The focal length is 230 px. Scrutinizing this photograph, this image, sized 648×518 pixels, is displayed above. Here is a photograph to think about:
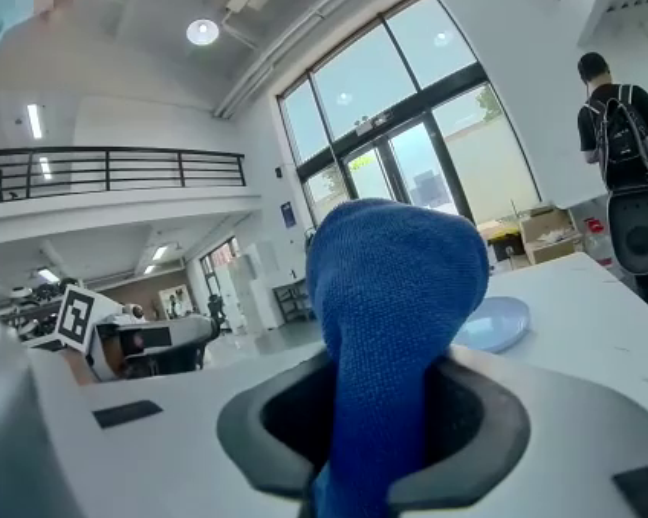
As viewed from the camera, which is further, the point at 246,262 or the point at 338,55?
the point at 246,262

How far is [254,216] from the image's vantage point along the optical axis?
4.941m

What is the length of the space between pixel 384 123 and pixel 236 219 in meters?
3.877

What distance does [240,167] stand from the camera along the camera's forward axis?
15.711 feet

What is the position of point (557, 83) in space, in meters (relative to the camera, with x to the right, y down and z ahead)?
(2.394, -1.831, 1.206)

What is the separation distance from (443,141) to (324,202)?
2.229 metres

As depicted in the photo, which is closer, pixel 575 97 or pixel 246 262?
pixel 575 97

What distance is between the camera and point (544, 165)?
160.7cm

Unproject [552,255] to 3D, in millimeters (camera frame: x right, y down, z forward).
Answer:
(1855, 46, 1337)

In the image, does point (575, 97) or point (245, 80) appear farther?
point (245, 80)

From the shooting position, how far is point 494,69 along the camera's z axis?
64.49 inches

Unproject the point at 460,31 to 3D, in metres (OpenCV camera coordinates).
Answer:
(1.701, -3.085, 1.845)

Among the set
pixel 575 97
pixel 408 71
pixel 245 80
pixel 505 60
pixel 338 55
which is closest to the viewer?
pixel 575 97

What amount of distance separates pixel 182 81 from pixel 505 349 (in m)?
6.192

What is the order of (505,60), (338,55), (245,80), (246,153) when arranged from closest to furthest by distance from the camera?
(505,60) < (338,55) < (245,80) < (246,153)

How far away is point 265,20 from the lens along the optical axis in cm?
314.6

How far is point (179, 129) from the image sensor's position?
3940 millimetres

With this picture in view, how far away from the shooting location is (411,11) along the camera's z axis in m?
2.162

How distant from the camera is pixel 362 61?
2.910 metres

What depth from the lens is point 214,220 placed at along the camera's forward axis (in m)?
5.034

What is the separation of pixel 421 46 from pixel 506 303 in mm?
3758

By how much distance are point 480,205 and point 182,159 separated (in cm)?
506.5

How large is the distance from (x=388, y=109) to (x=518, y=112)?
1809 millimetres
